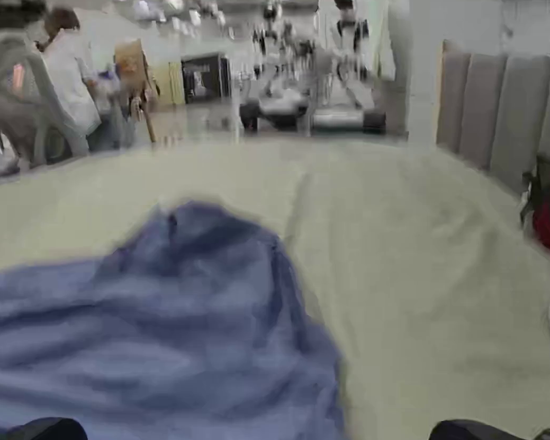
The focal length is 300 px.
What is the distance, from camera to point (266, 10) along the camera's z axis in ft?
10.090

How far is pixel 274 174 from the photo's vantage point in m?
0.645

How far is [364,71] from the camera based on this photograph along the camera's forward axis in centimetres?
260.0

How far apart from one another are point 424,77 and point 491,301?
2885 mm

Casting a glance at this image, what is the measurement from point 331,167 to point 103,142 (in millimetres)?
1096

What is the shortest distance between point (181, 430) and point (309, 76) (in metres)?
3.864

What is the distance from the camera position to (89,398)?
181 mm

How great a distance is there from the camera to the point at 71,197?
619 mm

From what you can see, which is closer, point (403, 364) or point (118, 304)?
point (403, 364)

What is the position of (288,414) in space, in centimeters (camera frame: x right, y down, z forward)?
(1.1, 13.5, 18.1)

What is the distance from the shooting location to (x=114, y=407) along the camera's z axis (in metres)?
0.179

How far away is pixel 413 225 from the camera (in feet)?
1.436

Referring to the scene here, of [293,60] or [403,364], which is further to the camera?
[293,60]

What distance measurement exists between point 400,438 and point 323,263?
219 millimetres

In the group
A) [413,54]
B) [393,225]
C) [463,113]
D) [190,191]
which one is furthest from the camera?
[413,54]

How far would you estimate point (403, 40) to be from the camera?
8.394 ft

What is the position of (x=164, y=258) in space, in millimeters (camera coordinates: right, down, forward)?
(-126, 41, 329)

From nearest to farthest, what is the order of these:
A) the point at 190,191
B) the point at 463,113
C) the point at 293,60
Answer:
the point at 190,191 → the point at 463,113 → the point at 293,60

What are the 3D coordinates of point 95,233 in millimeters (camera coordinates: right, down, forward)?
(-299, 13, 447)

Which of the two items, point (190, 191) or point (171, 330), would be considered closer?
point (171, 330)

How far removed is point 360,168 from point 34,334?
0.681 metres

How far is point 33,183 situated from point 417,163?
1180 mm

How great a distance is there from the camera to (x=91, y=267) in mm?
331
